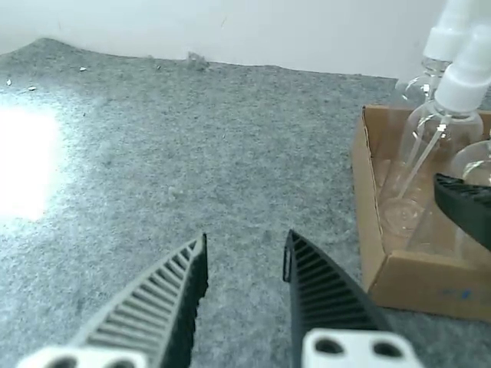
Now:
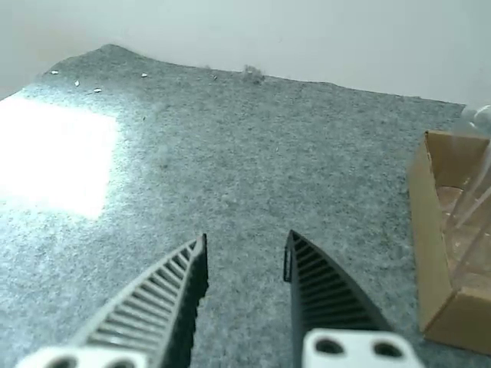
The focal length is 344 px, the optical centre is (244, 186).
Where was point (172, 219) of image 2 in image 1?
[117, 217]
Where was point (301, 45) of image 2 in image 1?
[241, 29]
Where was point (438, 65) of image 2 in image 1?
[375, 41]
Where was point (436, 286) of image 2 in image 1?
[373, 256]
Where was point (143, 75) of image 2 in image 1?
[82, 69]
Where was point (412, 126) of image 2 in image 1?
[354, 103]
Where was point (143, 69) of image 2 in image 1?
[81, 63]
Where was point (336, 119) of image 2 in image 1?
[281, 101]
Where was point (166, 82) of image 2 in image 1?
[106, 75]
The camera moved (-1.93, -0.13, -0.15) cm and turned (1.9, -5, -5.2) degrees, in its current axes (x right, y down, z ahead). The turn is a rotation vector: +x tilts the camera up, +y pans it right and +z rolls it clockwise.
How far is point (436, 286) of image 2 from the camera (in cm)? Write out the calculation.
Same point in image 1: (373, 256)
Lens distortion: small
Corrected for the turn = (373, 256) rotated by (-1.9, 5, 5.2) degrees = (402, 284)
Disparity in x = 402 - 436 = -34 px
Pixels from centre = 402 - 244 = 158 px
Depth = (focal length * move right - pixels from centre * move ahead) / disparity = (344 * (-1.93) - 158 * (-0.15)) / (-34) = (-663.92 - (-23.7)) / (-34) = -640.22 / (-34) = 18.8 cm
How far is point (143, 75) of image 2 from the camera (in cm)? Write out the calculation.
Same point in image 1: (82, 69)
Lens distortion: small
Corrected for the turn = (82, 69) rotated by (-1.9, 5, 5.2) degrees = (129, 73)
Disparity in x = 129 - 143 = -14 px
Pixels from centre = 129 - 244 = -115 px
Depth = (focal length * move right - pixels from centre * move ahead) / disparity = (344 * (-1.93) - (-115) * (-0.15)) / (-14) = (-663.92 - 17.25) / (-14) = -681.17 / (-14) = 48.7 cm
